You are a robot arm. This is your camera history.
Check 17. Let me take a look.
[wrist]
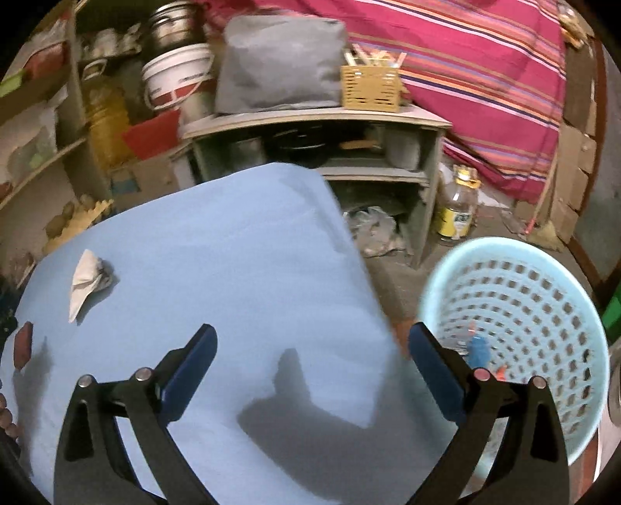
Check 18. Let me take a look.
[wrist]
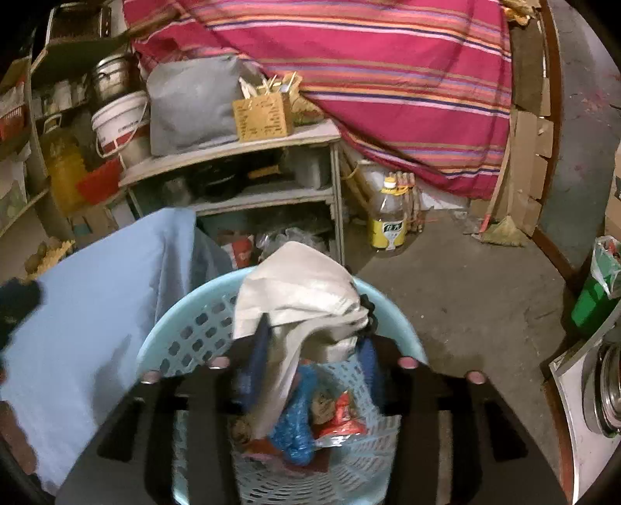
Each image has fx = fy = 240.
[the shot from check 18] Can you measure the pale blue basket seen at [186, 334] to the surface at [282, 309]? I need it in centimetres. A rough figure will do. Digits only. 17
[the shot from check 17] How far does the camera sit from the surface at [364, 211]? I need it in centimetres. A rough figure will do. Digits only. 85
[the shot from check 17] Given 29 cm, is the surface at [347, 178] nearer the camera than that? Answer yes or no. no
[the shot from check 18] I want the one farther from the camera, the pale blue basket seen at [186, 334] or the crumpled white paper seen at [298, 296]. pale blue basket
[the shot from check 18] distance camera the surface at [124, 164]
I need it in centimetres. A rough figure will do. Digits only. 74
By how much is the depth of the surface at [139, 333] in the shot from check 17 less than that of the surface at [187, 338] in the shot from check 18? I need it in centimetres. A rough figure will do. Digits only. 4
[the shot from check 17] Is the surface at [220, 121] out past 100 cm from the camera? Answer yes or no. no
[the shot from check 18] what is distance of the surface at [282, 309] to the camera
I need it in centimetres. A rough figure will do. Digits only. 11
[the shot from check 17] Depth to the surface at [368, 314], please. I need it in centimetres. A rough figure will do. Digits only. 18
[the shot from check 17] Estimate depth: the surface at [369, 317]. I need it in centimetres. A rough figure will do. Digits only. 18
